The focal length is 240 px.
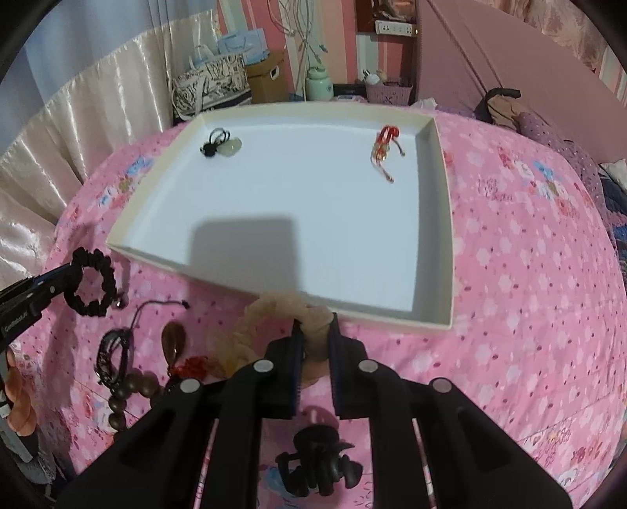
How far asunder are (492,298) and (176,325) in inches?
10.26

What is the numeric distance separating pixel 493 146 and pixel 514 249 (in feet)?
0.519

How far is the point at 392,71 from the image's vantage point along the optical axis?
0.765 meters

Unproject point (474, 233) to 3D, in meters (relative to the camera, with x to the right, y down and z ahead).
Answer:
(0.144, -0.021, 0.182)

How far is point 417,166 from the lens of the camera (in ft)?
0.747

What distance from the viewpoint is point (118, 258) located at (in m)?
0.222

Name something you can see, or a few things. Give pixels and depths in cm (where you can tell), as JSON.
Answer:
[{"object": "wooden bead bracelet", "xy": [127, 396]}, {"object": "pale stone", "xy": [221, 146], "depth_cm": 26.8}, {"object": "red cord charm", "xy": [384, 147]}, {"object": "beige scrunchie", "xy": [270, 317]}, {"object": "white tray", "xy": [435, 219], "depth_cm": 18.7}, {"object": "brown teardrop pendant", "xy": [174, 341], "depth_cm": 16.5}]

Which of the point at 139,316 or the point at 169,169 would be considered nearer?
the point at 139,316

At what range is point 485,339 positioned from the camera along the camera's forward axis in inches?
5.59

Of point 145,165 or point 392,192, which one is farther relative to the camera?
point 145,165

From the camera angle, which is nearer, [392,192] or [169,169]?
[392,192]

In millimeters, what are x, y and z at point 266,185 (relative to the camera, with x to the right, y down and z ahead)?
(-49, -74, 237)

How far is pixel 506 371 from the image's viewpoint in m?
0.126

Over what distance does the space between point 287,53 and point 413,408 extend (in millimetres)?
1145

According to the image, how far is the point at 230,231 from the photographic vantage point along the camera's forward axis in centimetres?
21.5

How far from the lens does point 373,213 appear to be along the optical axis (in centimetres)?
20.5

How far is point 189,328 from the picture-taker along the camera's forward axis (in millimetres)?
176

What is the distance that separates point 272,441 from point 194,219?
0.218 metres
